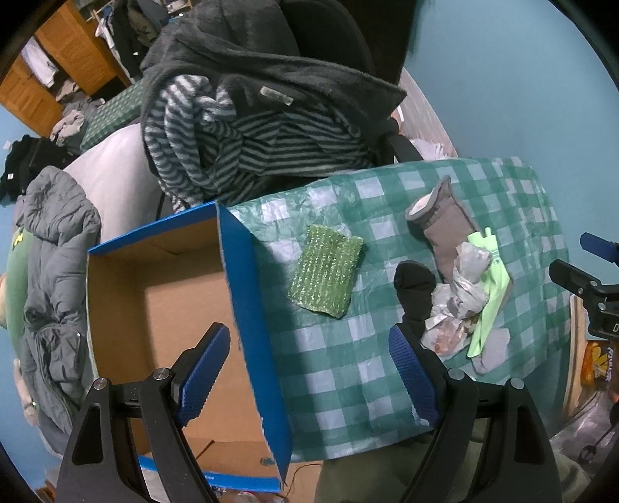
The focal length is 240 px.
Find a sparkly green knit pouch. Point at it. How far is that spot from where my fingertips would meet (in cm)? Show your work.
Where the fingertips would meet: pixel (307, 322), depth ≈ 13.1 cm
Sparkly green knit pouch: pixel (321, 287), depth ≈ 28.6 cm
Forward = object depth - fingertip depth = 28.6 - 13.1 = 15.5 cm
Right of the fingertips ≈ 1.6 cm
Down from the fingertips ≈ -0.2 cm
Straight-line distance = √(forward² + right² + down²) = √(15.5² + 1.6² + (-0.2)²) = 15.6 cm
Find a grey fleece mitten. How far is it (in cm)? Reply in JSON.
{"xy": [443, 219], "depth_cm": 25.2}
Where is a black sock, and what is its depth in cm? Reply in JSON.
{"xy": [413, 280], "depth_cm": 25.8}
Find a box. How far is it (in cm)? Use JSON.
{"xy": [183, 273], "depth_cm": 31.6}
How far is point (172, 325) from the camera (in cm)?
30.4
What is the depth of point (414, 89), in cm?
72.8
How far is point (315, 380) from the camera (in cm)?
27.8
